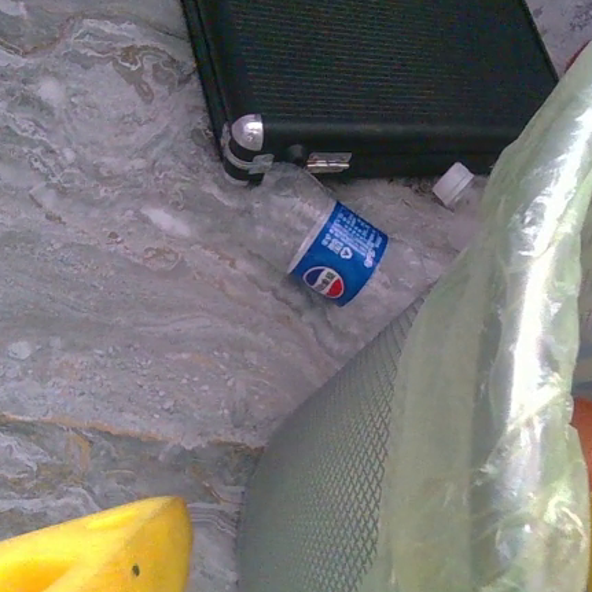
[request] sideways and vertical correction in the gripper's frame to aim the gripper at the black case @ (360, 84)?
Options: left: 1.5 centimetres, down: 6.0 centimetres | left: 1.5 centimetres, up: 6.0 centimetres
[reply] left: 1.5 centimetres, up: 6.0 centimetres
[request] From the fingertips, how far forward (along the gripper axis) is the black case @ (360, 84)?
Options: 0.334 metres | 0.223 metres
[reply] 0.334 metres
